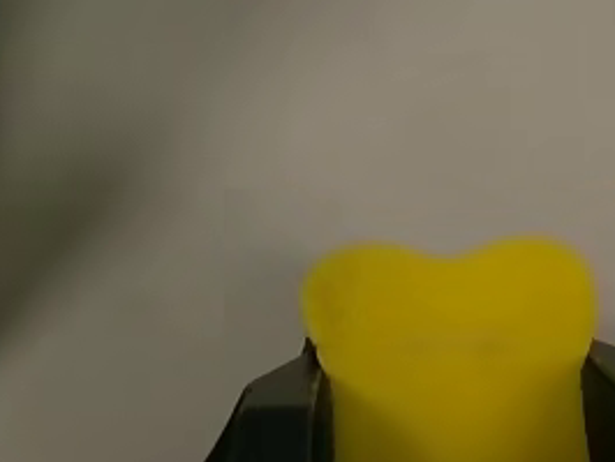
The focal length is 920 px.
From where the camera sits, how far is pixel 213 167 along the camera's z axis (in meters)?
0.109

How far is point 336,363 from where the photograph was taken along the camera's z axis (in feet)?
0.293

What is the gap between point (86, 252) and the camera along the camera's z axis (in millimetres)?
105

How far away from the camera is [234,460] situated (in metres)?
0.073

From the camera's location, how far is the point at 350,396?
0.287 ft

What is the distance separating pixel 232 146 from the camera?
109mm

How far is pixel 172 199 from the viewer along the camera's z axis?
0.353 feet
